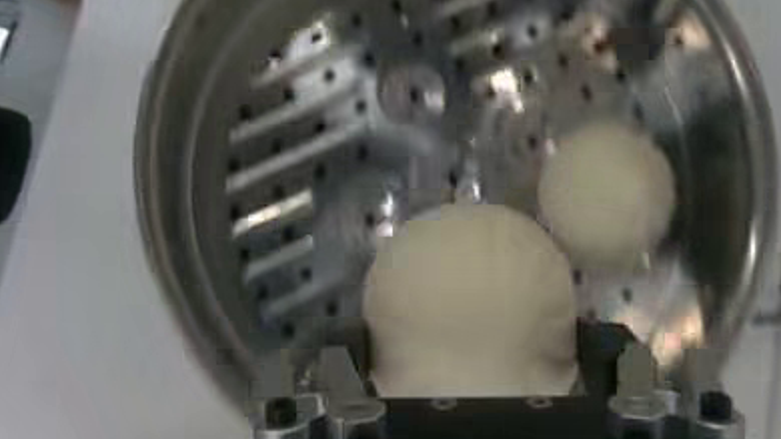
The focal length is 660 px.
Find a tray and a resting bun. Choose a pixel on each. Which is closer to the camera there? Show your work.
Tray: pixel (341, 123), depth: about 36.2 cm
Resting bun: pixel (607, 197), depth: about 32.9 cm
Comparison: 32.9 < 36.2
Answer: resting bun
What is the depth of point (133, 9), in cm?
50.4
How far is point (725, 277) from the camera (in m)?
0.323
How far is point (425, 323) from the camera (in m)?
0.214
